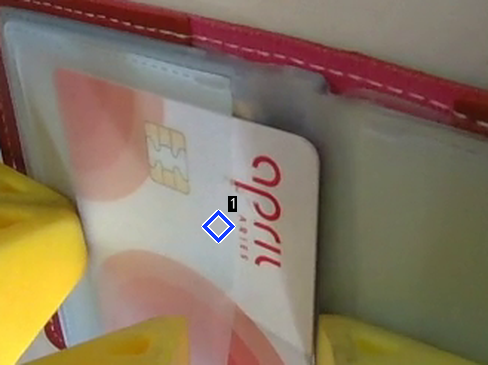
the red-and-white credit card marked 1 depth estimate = 94 mm
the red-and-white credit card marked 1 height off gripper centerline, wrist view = up 17 mm
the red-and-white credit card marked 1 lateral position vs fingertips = left 6 mm
